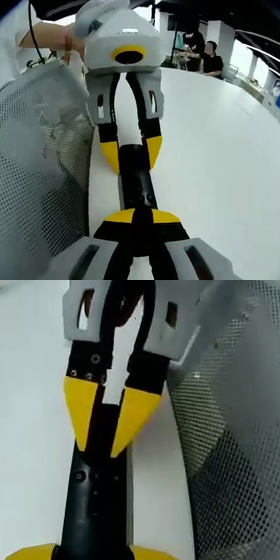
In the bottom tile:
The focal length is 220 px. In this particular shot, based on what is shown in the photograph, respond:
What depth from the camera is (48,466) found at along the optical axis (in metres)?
0.149

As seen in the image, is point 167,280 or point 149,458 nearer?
point 167,280

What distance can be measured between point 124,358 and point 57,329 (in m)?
0.127

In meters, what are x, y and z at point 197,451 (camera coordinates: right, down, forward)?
(0.051, 0.026, 0.191)

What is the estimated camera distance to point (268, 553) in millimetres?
109

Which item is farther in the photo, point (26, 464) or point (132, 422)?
point (26, 464)

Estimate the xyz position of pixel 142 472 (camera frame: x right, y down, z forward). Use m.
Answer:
(0.002, 0.038, 0.158)

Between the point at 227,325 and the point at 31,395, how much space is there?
0.677ft

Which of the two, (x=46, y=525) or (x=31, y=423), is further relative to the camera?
(x=31, y=423)

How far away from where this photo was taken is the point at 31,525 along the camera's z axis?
11.8 centimetres

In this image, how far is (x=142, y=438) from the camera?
17.9cm

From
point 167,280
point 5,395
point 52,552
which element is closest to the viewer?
point 52,552

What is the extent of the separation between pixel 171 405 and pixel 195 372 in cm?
4.9

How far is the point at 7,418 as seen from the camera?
0.567 feet

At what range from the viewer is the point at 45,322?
1.025 ft

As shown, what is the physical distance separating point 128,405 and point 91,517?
0.206 ft

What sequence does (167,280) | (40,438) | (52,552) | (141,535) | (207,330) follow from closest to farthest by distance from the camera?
(52,552)
(167,280)
(141,535)
(40,438)
(207,330)

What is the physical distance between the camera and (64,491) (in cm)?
13.9

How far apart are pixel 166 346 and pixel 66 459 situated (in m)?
0.106

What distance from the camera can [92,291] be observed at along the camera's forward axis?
0.360 feet

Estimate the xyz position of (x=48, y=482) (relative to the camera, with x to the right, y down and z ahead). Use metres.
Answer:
(-0.063, 0.044, 0.141)

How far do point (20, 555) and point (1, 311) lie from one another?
1.542 ft

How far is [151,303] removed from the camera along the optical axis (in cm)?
11.1
